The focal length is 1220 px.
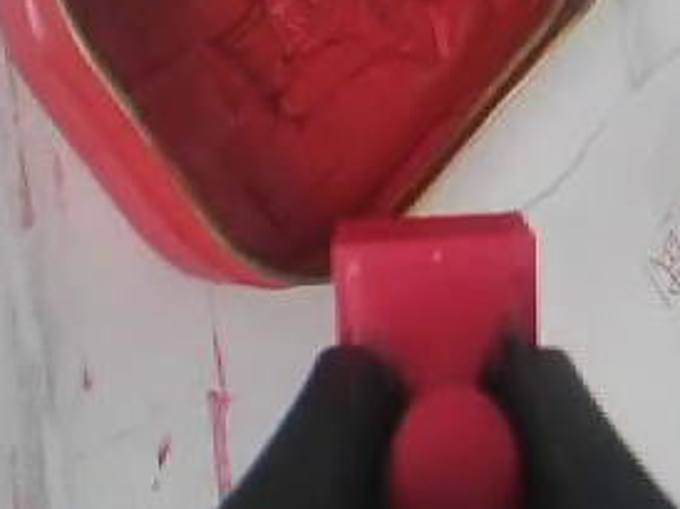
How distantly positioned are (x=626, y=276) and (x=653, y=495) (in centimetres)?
20.9

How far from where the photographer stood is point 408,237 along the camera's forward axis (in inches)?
4.71

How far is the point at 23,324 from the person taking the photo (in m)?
0.195

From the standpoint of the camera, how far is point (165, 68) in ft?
0.655

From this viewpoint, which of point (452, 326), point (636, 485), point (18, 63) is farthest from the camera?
point (18, 63)

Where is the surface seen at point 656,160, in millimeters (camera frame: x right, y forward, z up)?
(80, 305, 24)

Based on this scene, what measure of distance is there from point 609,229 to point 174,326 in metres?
0.122

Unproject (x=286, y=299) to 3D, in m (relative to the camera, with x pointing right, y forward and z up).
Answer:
(-0.010, 0.227, -0.008)

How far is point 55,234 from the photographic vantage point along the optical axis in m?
0.199

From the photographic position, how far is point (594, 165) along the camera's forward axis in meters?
0.288

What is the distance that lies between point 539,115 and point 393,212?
0.067 metres

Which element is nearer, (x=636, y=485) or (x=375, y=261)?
(x=636, y=485)

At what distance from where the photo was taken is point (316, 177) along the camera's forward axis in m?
0.219

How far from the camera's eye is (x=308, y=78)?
22.1cm

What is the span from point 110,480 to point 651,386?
14.3 centimetres

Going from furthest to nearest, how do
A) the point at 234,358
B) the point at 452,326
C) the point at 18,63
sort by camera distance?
the point at 234,358 > the point at 18,63 > the point at 452,326

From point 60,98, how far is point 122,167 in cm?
1.4

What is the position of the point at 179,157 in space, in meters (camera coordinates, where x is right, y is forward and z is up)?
(-0.026, 0.199, 0.016)

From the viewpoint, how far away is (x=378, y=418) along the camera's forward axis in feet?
0.339

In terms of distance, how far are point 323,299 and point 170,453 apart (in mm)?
41

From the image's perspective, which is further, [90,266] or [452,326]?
[90,266]

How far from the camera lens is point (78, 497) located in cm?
19.9

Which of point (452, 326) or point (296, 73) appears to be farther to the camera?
point (296, 73)
